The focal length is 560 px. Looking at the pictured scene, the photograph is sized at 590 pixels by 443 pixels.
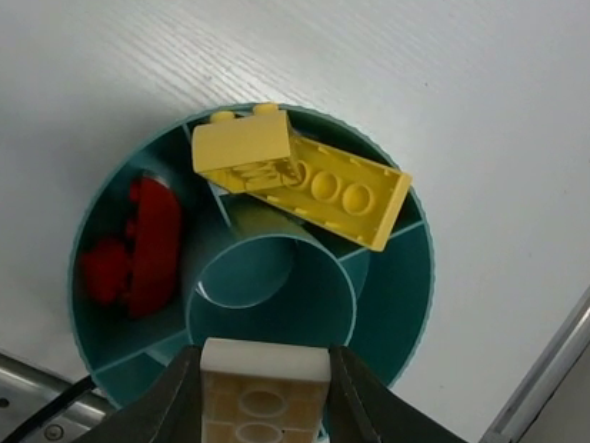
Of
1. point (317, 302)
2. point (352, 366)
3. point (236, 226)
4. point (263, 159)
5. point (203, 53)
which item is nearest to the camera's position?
point (352, 366)

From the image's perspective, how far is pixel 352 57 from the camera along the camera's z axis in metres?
0.306

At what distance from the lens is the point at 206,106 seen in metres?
0.294

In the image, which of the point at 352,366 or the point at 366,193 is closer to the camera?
the point at 352,366

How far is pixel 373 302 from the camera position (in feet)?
0.898

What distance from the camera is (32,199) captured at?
0.282 m

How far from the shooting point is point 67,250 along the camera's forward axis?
291 millimetres

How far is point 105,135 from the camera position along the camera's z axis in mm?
285

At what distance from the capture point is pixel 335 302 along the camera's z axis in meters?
0.222

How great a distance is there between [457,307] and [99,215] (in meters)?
0.226

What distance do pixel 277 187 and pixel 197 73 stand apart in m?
0.086

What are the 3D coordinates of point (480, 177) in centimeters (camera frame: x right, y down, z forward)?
(10.9, -2.5, 33.8)

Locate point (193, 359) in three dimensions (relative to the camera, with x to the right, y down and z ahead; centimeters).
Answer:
(-2.3, 3.1, 12.6)

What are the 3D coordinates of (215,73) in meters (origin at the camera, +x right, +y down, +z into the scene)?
(-0.041, -0.075, 0.292)

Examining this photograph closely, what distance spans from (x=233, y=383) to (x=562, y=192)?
0.289m

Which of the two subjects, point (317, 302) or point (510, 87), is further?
point (510, 87)

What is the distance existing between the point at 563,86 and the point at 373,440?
1.033 feet

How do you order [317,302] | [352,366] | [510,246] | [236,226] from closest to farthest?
[352,366] → [236,226] → [317,302] → [510,246]

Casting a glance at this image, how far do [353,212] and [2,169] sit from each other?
0.178m

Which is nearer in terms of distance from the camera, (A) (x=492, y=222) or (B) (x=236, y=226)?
(B) (x=236, y=226)

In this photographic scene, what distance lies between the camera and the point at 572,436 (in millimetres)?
397

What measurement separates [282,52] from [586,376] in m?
0.313

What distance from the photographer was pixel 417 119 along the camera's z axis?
321 mm
